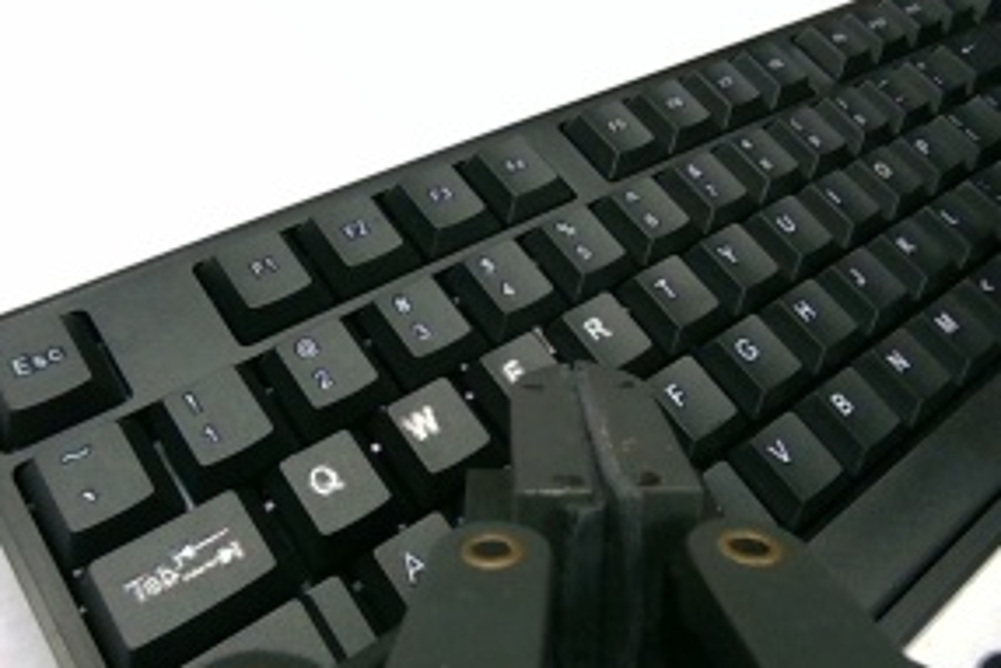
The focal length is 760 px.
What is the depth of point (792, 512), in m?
0.13
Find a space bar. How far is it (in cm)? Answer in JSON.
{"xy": [880, 543], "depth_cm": 13.3}
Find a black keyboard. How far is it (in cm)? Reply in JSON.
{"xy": [883, 225], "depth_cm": 17.9}
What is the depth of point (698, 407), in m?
0.14
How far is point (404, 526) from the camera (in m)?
0.12
